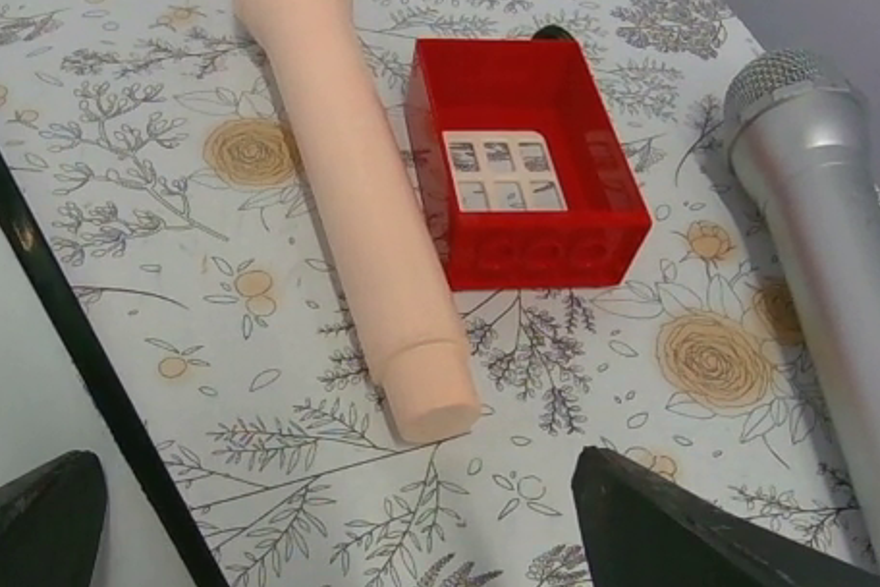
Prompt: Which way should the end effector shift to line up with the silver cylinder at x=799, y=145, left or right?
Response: right

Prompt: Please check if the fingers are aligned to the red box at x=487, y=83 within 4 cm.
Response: no

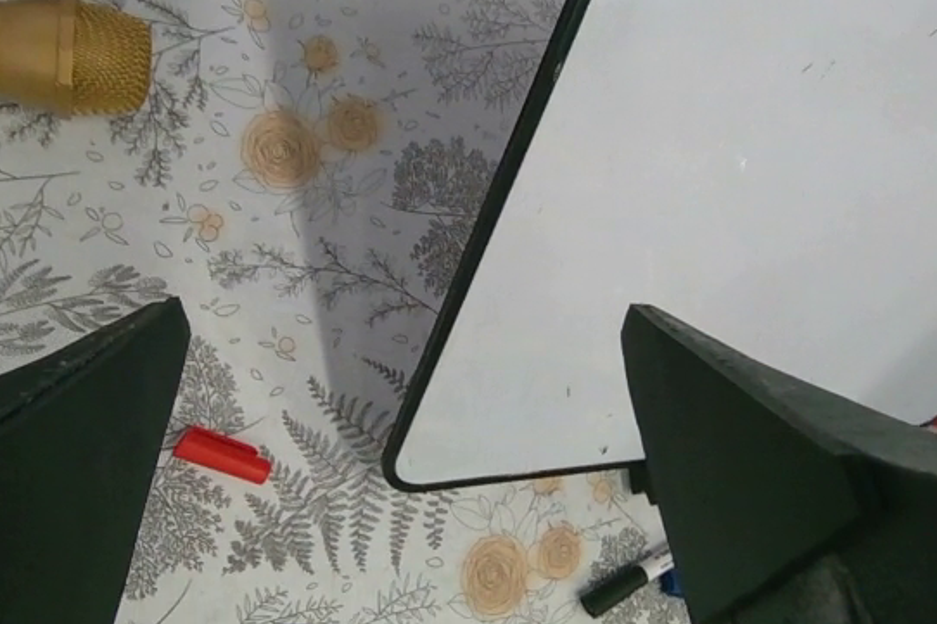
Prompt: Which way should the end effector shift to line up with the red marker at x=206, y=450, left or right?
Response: left

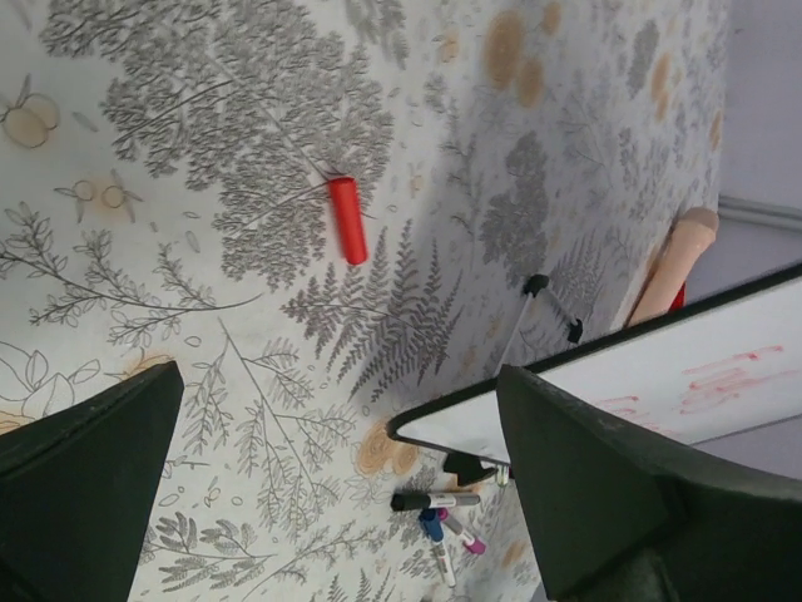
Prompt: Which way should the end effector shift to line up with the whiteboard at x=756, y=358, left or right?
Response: right

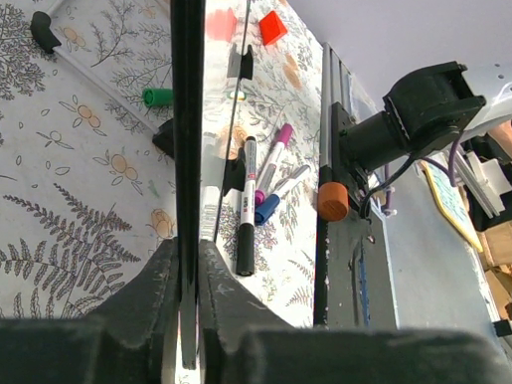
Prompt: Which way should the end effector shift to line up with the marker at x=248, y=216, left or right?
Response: right

